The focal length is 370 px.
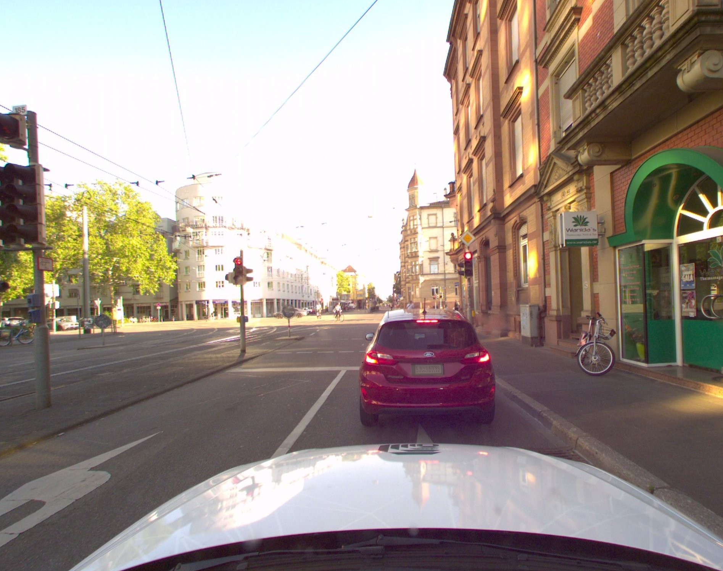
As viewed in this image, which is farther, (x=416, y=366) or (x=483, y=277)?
(x=483, y=277)

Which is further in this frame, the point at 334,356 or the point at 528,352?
the point at 334,356

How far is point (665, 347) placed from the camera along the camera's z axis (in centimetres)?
602

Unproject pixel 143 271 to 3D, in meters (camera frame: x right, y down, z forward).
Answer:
(-36.11, -2.05, 67.14)

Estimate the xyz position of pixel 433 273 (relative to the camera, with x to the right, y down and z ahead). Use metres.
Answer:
(12.42, -1.99, 61.98)

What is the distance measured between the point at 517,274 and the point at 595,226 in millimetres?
6055

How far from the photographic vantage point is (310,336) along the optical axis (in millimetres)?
18694

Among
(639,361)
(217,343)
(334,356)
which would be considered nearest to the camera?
(639,361)

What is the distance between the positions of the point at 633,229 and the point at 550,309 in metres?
4.11

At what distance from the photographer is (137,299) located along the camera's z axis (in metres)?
74.5

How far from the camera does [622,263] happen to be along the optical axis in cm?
684

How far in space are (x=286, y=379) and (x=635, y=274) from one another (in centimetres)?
739

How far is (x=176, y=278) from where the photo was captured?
71.5m

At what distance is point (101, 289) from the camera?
7576 centimetres

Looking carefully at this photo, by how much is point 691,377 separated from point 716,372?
38 cm

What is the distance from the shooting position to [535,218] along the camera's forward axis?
11.1 meters

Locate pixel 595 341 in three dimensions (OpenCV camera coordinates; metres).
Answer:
(4.48, 1.04, 6.55)

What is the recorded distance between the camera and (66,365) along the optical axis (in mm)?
11227

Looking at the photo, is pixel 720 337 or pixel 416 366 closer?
pixel 416 366

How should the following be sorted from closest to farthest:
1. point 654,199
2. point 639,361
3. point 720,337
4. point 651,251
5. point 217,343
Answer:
point 720,337, point 654,199, point 639,361, point 651,251, point 217,343

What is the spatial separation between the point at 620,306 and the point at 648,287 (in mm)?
681

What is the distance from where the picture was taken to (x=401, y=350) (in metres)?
4.22

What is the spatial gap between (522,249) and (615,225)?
6177 mm
